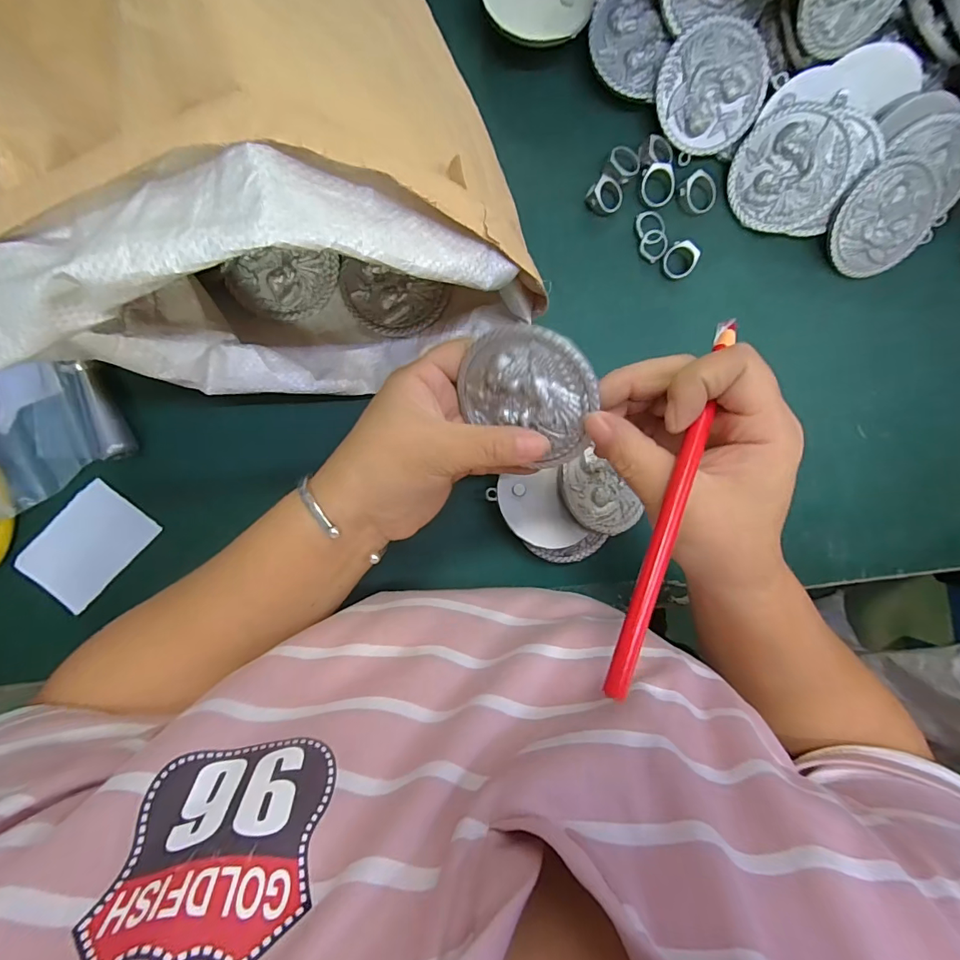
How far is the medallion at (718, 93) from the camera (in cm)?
31.2
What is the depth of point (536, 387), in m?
0.215
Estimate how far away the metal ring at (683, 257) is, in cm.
32.7
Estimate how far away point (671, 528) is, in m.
0.182
